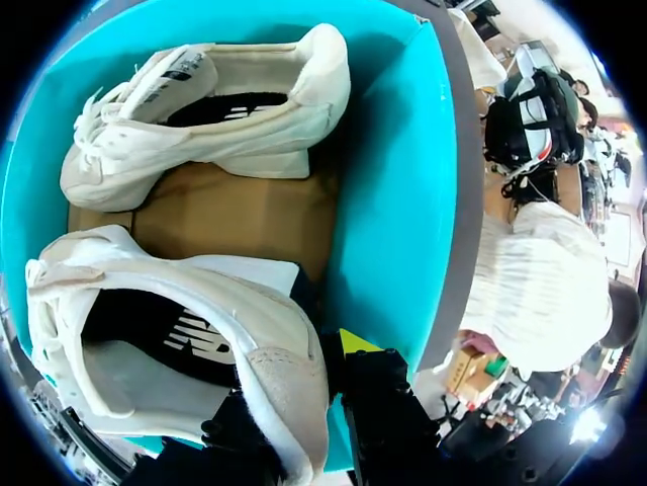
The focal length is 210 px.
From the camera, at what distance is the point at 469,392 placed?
1.138m

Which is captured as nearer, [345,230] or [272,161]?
[272,161]

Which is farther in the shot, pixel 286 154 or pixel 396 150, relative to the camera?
pixel 286 154

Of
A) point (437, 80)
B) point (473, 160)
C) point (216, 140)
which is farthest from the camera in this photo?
point (473, 160)

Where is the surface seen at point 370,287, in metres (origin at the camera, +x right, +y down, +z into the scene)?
(0.029, 0.023, 0.124)

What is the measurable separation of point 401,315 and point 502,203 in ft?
6.268

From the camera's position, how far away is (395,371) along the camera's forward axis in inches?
2.81

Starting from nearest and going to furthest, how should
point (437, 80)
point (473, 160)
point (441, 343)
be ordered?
point (437, 80) → point (473, 160) → point (441, 343)

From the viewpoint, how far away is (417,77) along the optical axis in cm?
8.2

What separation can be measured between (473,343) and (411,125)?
6.112 ft

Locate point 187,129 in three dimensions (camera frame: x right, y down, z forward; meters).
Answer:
(-0.066, -0.059, 0.078)

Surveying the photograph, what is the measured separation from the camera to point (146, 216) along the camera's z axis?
0.158 m

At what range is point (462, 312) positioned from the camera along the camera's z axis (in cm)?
27.4

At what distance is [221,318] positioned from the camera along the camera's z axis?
6.8cm

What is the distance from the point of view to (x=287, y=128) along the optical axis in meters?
0.102

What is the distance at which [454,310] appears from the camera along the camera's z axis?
0.879 feet

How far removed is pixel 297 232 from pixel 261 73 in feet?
0.466

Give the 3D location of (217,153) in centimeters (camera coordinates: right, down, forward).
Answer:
(-6.2, -5.7, 10.9)

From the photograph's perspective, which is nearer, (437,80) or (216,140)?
(437,80)

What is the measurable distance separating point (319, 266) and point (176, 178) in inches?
6.52

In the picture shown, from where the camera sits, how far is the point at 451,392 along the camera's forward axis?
131.3cm

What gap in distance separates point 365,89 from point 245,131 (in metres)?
0.125

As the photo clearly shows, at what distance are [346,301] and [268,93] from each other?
176 mm
